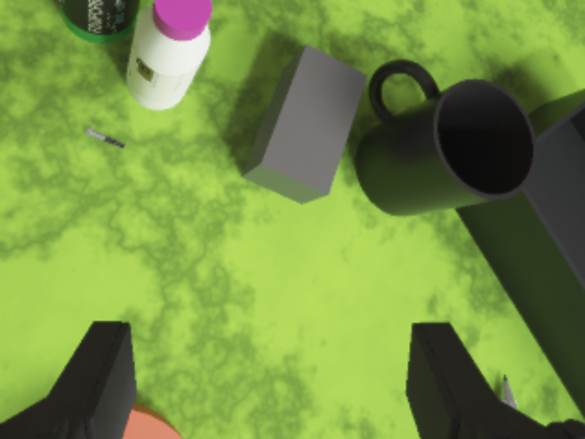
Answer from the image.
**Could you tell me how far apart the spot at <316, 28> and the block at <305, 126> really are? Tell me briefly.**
About 115 millimeters.

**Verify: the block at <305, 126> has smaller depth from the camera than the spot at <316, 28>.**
Yes.

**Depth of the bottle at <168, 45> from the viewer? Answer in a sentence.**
I'd estimate 270 millimeters.

